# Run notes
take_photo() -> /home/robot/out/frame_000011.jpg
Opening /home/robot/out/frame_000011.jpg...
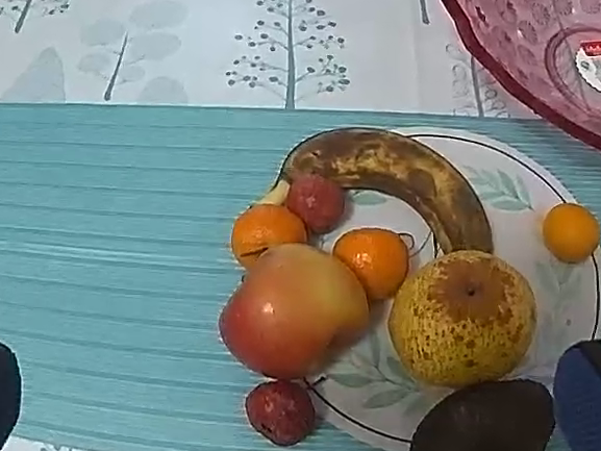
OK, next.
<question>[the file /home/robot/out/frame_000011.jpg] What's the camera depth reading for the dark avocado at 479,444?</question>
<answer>24.9 cm</answer>
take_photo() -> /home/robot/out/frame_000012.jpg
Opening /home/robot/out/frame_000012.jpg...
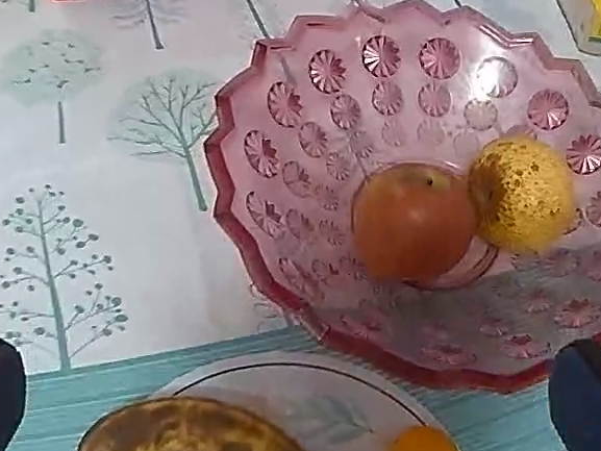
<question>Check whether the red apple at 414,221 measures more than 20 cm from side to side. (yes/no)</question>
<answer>no</answer>
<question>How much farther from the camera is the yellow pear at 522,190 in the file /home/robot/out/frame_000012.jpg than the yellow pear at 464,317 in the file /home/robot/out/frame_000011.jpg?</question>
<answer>7.1 cm</answer>
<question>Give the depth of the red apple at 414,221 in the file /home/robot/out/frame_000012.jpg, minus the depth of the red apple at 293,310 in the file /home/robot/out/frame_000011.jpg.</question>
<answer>6.1 cm</answer>
